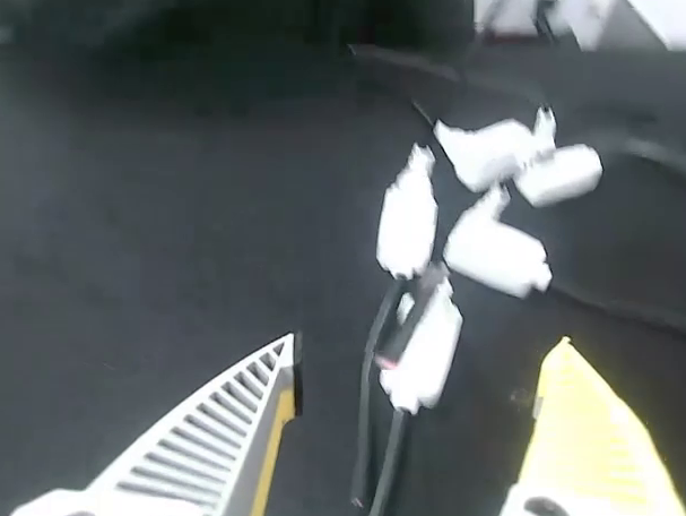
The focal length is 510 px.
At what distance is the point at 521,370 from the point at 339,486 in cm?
10.7

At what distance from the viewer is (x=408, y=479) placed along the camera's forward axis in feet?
0.765

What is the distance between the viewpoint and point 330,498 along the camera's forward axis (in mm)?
228

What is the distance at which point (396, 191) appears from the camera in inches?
11.88

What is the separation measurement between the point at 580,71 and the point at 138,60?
1.149 feet

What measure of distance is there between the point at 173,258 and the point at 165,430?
0.726 feet

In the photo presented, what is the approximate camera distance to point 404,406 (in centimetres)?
25.1

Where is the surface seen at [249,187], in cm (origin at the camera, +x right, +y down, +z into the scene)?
(-6.1, -4.6, 33.3)

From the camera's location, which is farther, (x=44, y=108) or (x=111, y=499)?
(x=44, y=108)

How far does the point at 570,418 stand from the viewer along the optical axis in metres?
0.101

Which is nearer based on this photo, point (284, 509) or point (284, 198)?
point (284, 509)

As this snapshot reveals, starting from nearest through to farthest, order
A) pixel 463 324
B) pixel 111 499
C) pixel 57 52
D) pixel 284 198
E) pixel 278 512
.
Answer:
1. pixel 111 499
2. pixel 278 512
3. pixel 463 324
4. pixel 284 198
5. pixel 57 52

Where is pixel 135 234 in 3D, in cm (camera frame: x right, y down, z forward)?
(-12.6, -1.4, 30.9)

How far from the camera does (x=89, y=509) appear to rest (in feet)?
0.231

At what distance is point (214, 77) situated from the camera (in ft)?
1.312

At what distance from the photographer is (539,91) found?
1.289 ft

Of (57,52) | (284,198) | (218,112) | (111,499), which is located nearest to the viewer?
(111,499)

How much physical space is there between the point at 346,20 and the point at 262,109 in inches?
4.19

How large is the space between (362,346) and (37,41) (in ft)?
1.201

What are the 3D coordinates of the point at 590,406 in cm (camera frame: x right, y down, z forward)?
(4.8, 2.9, 10.2)

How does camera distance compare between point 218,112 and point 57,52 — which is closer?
point 218,112

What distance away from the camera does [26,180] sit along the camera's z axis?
1.098ft

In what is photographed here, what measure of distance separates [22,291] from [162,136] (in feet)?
0.456
